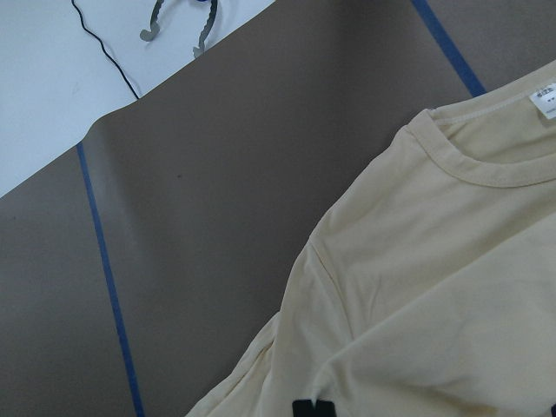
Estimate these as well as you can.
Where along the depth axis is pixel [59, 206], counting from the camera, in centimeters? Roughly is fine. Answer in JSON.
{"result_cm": 49}

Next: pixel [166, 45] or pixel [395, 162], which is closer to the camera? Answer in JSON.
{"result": "pixel [395, 162]"}

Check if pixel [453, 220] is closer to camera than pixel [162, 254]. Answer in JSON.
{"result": true}

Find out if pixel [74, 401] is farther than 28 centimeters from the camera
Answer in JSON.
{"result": true}

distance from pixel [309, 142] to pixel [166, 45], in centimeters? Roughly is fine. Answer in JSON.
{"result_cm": 36}

